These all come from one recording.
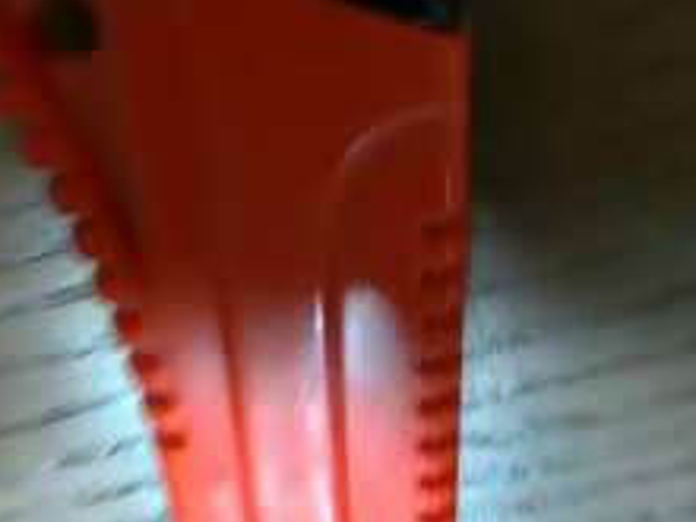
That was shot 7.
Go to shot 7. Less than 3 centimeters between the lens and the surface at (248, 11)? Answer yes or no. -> no
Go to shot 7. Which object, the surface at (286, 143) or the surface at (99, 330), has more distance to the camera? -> the surface at (99, 330)
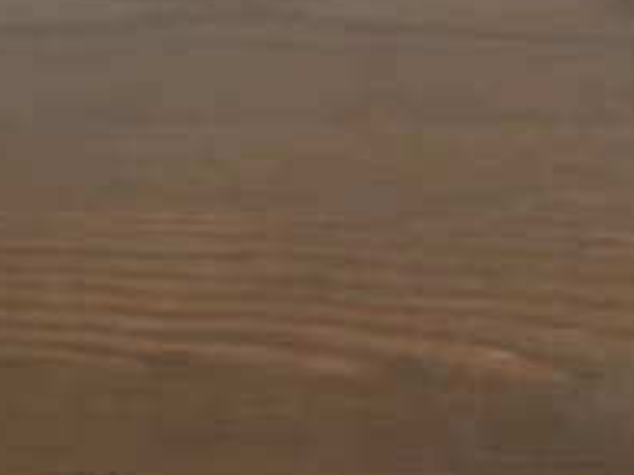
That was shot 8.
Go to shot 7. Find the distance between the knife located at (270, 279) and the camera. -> 7.9 centimeters
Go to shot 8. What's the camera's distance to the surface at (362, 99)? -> 48.4 centimeters
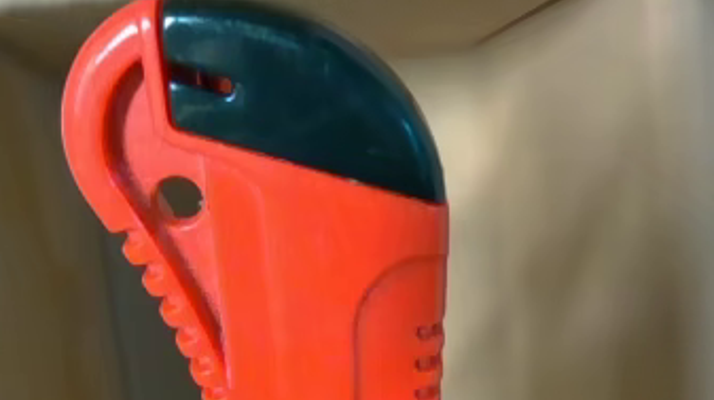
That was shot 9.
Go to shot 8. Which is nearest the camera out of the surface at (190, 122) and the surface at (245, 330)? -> the surface at (245, 330)
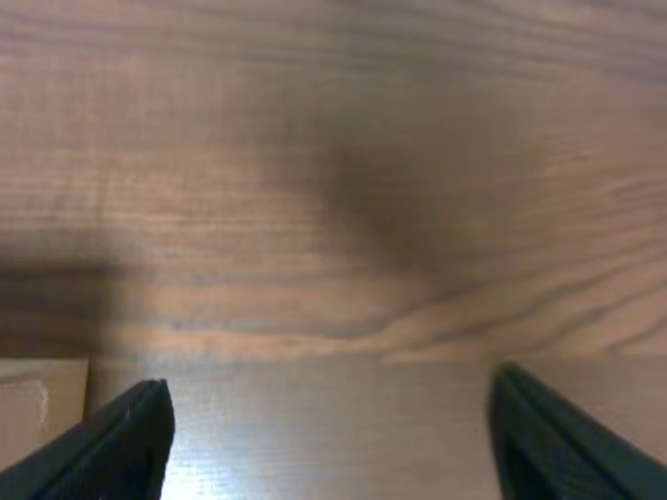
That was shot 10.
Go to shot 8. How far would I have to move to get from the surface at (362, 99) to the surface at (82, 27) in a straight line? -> 18.2 centimeters
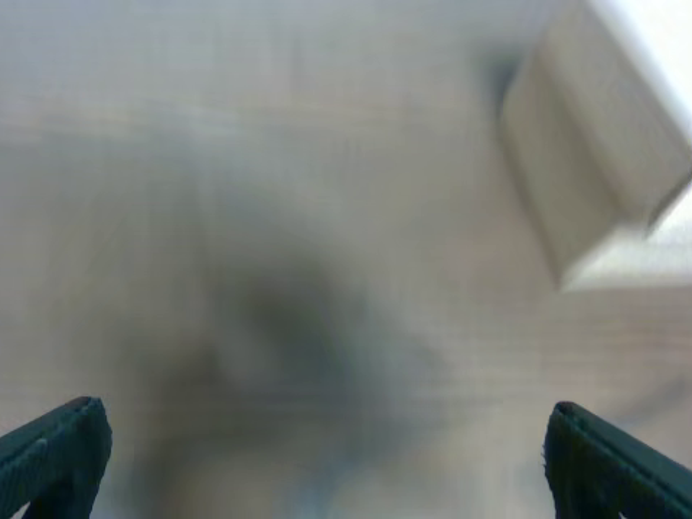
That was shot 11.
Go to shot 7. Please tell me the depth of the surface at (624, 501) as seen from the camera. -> 10.5 centimeters
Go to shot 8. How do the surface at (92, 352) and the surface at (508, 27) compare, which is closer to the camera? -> the surface at (92, 352)
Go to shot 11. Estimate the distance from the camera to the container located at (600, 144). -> 22.6 centimeters
